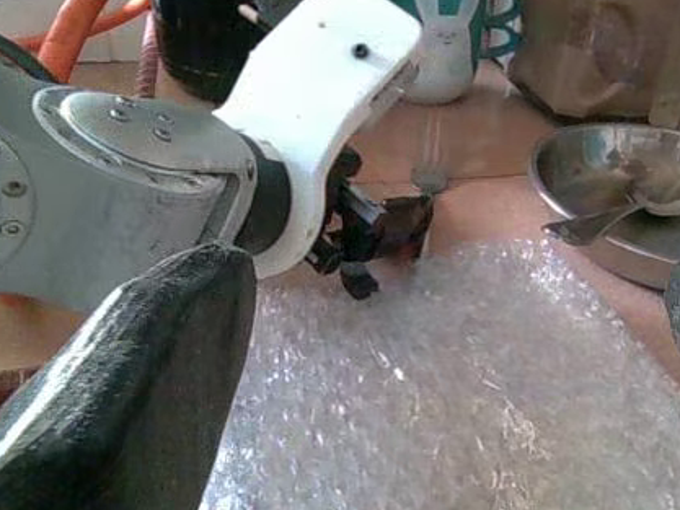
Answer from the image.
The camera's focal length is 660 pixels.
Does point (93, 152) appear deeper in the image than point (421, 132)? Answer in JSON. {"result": false}
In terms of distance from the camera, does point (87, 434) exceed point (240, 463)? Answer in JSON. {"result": false}
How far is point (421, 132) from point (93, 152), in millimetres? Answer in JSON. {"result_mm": 311}
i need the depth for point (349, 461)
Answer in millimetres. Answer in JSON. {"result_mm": 204}
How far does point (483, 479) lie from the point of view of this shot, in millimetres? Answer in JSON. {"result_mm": 195}
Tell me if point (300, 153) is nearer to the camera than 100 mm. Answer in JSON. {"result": false}
